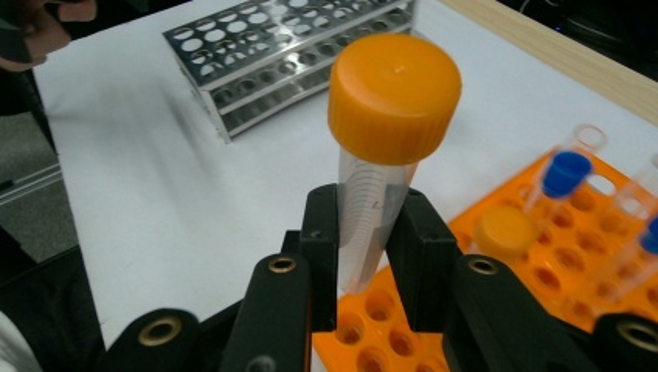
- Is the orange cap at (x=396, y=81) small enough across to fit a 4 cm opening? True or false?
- true
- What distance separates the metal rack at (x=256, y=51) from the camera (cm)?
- about 30.3 cm
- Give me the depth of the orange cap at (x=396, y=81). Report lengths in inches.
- about 1.9 in
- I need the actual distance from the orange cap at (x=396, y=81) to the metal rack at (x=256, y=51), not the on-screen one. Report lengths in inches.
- about 11.3 in
